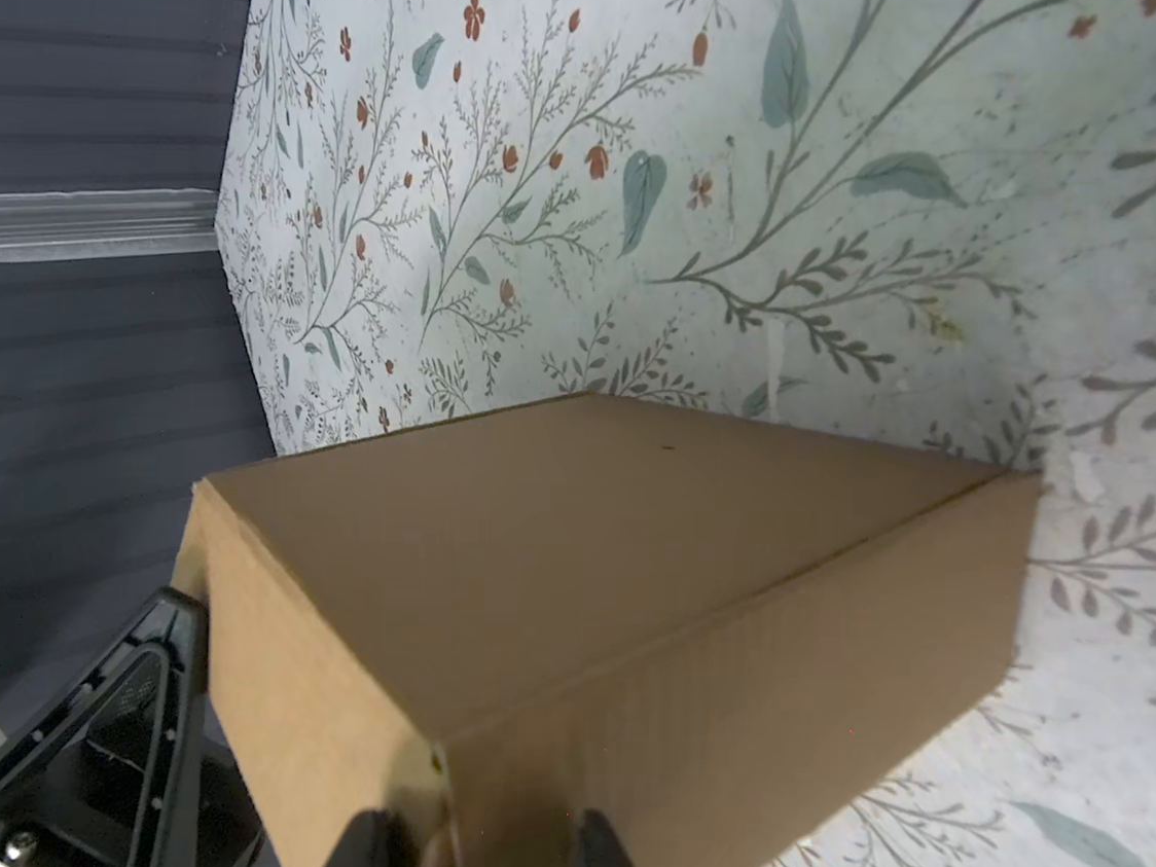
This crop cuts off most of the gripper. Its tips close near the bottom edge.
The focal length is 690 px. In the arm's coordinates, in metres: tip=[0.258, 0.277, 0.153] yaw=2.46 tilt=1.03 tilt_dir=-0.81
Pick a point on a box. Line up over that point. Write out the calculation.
Box: at (664, 617)
Where the gripper would land: (708, 736)
Error right in the picture ~ -0.003 m
Error up in the picture ~ 0.024 m
Picture right, in the arm's axes = (cos(yaw), sin(yaw)) = (cos(2.46), sin(2.46)) = (-0.777, 0.630)
Picture up, in the arm's axes = (-sin(yaw), cos(yaw)) = (-0.630, -0.777)
Move = error right * picture right + error up * picture up = -0.003 * (-0.777, 0.630) + 0.024 * (-0.630, -0.777) = (-0.013, -0.021) m
Target = tip + move = (0.258, 0.277) + (-0.013, -0.021) = (0.245, 0.256) m
Length of the move = sqrt((-0.013)**2 + (-0.021)**2) = 0.025 m
Lined up before moving (within 0.02 m)? 0.025 >= 0.02, so no
